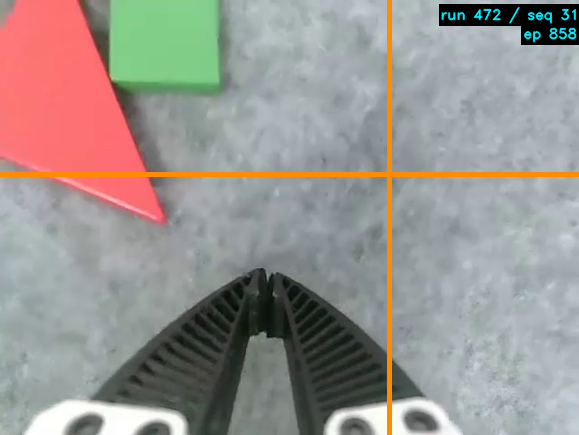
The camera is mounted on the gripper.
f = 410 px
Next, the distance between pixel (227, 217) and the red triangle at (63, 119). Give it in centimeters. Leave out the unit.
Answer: 5.9
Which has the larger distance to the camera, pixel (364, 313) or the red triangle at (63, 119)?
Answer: pixel (364, 313)
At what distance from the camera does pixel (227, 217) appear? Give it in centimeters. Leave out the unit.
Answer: 14.1
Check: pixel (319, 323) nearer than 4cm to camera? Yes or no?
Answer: no
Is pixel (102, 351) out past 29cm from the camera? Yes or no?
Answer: no
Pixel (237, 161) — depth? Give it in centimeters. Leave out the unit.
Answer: 14.5
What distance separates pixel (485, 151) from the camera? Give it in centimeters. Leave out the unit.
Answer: 17.2
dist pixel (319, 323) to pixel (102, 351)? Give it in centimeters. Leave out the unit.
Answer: 7.0
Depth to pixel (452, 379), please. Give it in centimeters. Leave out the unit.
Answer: 15.4
